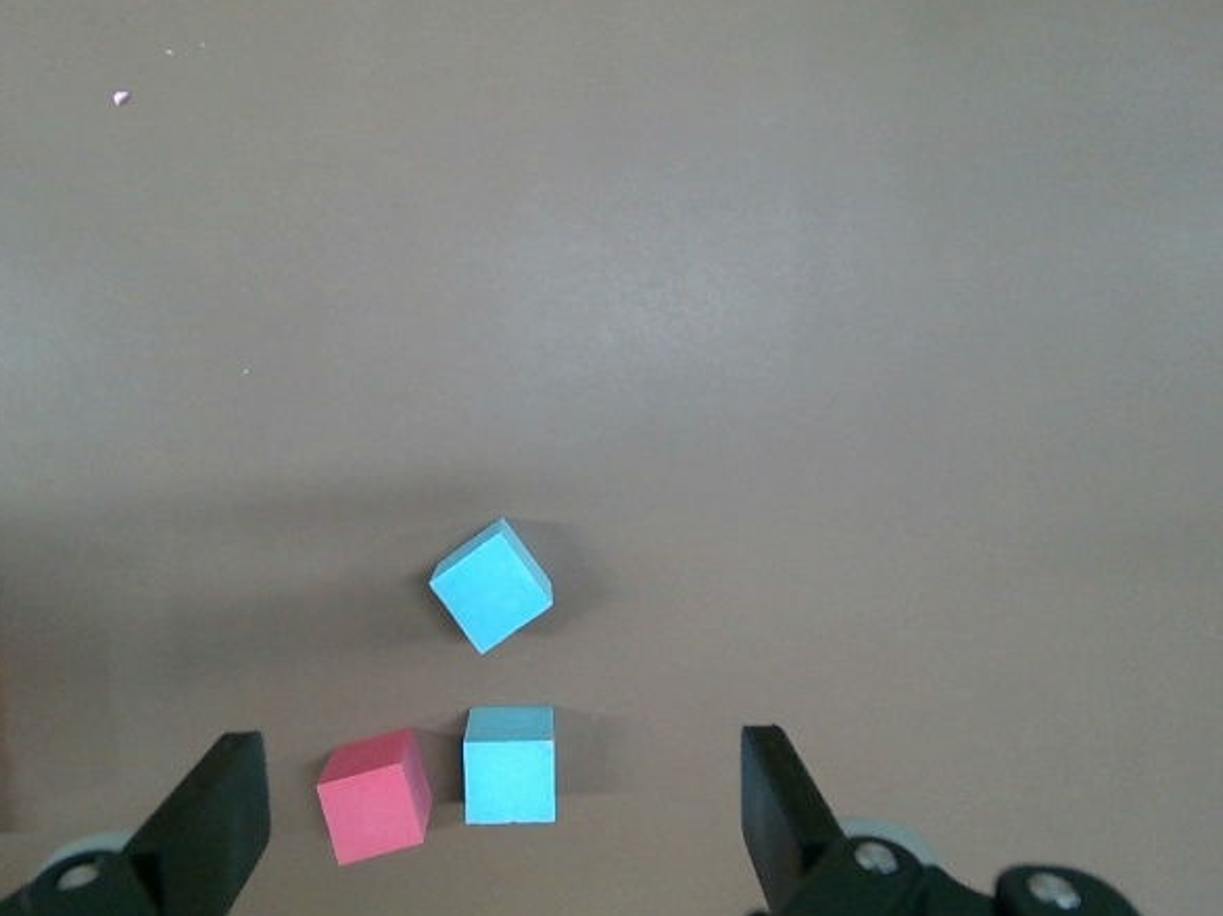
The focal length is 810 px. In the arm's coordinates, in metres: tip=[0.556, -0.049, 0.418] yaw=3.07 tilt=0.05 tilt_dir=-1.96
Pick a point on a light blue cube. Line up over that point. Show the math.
Light blue cube: pixel (487, 583)
Going straight down, the gripper lands at: (531, 485)
Gap right in the picture ≈ -0.029 m
Gap up in the picture ≈ -0.057 m
Picture right, in the arm's axes = (cos(yaw), sin(yaw)) = (cos(3.07), sin(3.07)) = (-0.997, 0.072)
Picture up, in the arm's axes = (-sin(yaw), cos(yaw)) = (-0.072, -0.997)
Move = gap right · picture right + gap up · picture up = -0.029 · (-0.997, 0.072) + (-0.057) · (-0.072, -0.997) = (0.033, 0.055) m
Target = tip + move = (0.556, -0.049) + (0.033, 0.055) = (0.589, 0.006) m
Distance to move = √(0.033² + 0.055²) = 0.064 m
Already lined up (within 0.02 m)? 0.064 ≥ 0.02, so no
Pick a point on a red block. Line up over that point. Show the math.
Red block: pixel (372, 785)
Going straight down, the gripper lands at: (531, 485)
Gap right in the picture ≈ -0.109 m
Gap up in the picture ≈ -0.195 m
Picture right, in the arm's axes = (cos(yaw), sin(yaw)) = (cos(3.07), sin(3.07)) = (-0.997, 0.072)
Picture up, in the arm's axes = (-sin(yaw), cos(yaw)) = (-0.072, -0.997)
Move = gap right · picture right + gap up · picture up = -0.109 · (-0.997, 0.072) + (-0.195) · (-0.072, -0.997) = (0.123, 0.187) m
Target = tip + move = (0.556, -0.049) + (0.123, 0.187) = (0.679, 0.138) m
Distance to move = √(0.123² + 0.187²) = 0.224 m
Already lined up (within 0.02 m)? 0.224 ≥ 0.02, so no
